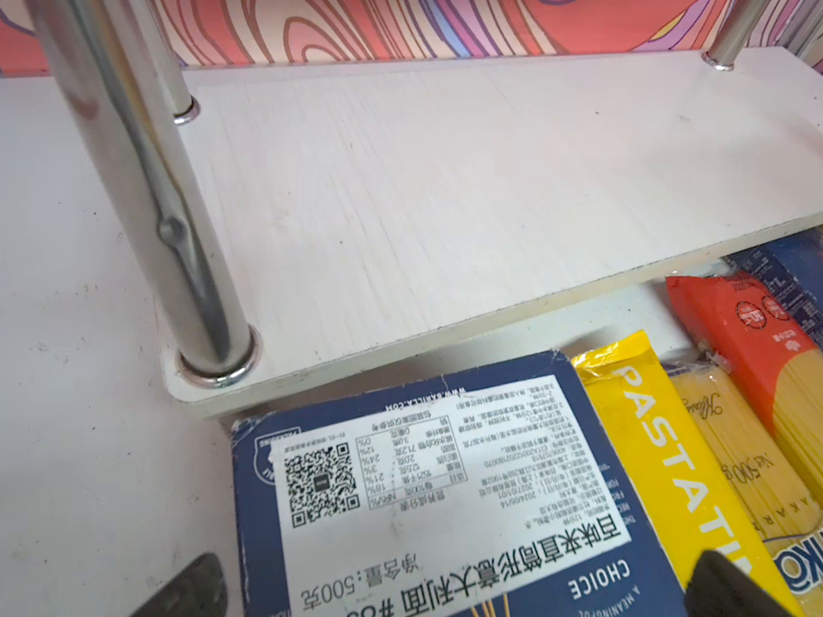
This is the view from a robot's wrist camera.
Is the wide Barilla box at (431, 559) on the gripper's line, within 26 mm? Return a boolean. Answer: false
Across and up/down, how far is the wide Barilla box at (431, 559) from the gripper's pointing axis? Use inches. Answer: 0.3 in to the left and 1.8 in down
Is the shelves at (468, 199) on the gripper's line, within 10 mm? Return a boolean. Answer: false
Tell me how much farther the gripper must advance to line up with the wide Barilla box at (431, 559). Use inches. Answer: about 1.6 in
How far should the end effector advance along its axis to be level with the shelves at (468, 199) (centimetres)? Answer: about 20.7 cm
